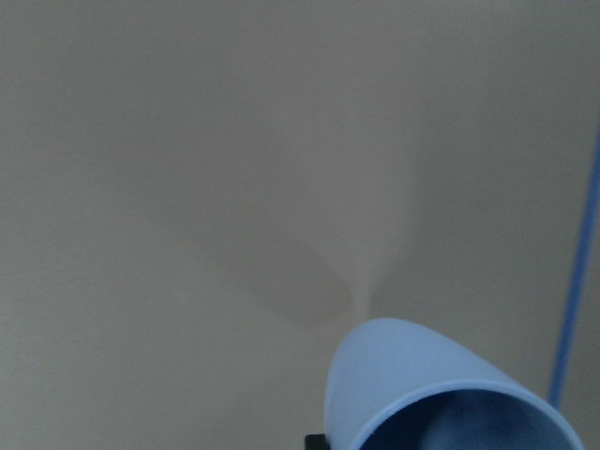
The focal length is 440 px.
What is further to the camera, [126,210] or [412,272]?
[412,272]

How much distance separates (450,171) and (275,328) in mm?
143

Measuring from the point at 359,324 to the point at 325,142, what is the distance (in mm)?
113

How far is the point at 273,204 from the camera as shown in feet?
0.824

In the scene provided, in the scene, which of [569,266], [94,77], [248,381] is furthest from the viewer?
[569,266]

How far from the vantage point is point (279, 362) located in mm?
264

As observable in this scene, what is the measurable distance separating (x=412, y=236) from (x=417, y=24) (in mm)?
124

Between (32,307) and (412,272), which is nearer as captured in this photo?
(32,307)

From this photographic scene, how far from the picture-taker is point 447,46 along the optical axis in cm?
25.5

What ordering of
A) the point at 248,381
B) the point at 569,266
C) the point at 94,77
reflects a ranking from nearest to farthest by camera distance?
the point at 94,77, the point at 248,381, the point at 569,266

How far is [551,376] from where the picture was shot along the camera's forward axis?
0.298 meters

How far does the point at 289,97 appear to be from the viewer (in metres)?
0.245

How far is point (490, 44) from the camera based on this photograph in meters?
0.260

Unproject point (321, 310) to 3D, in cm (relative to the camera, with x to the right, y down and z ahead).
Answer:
(1.2, 5.0, 26.4)

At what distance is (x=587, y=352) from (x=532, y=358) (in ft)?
0.136

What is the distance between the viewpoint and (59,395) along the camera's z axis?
0.801ft

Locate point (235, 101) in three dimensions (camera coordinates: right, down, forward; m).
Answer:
(-0.036, -0.069, 0.240)

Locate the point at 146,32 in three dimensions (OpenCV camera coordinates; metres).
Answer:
(-0.080, -0.102, 0.228)

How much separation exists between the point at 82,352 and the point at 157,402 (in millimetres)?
51

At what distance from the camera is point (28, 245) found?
232 millimetres

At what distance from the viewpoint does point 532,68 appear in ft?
0.873

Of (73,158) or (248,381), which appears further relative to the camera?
(248,381)

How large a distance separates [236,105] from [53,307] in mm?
149
